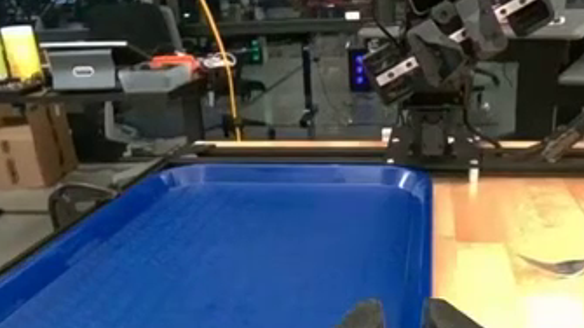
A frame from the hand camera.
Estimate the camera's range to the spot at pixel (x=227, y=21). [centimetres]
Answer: Roughly 373.5 cm.
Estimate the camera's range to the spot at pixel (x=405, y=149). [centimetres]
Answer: Roughly 75.2 cm.
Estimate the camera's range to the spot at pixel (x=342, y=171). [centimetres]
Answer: Roughly 71.9 cm.
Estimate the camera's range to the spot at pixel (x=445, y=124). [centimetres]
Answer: Roughly 73.0 cm.
